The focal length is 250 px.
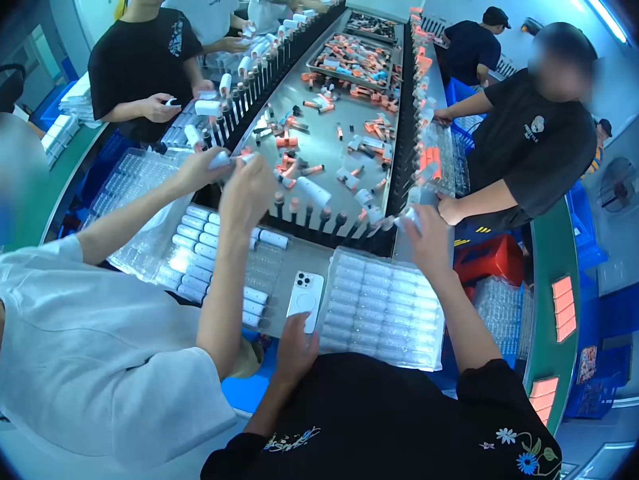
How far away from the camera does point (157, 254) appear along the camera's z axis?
0.608 m

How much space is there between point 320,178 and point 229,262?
1.730ft

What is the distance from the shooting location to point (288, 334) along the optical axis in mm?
480

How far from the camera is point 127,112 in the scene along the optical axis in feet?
1.728

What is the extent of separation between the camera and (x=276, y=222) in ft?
2.220

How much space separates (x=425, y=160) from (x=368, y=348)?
68.8 cm

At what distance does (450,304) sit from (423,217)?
16.4cm

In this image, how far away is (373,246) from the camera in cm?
77.3

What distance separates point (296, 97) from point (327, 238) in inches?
28.85

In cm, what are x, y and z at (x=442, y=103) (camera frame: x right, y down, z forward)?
(75.1, -83.2, 119.2)

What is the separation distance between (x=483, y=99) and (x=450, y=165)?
39.7 cm

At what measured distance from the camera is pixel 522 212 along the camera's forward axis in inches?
27.80

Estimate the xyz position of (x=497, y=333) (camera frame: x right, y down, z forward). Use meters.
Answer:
(0.823, 0.429, 0.855)

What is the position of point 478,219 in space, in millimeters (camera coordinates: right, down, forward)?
(664, -89, 866)

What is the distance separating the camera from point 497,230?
2.941ft

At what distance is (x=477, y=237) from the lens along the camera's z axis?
3.129 ft

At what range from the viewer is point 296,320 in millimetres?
498

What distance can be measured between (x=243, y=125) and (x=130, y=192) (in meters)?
0.469
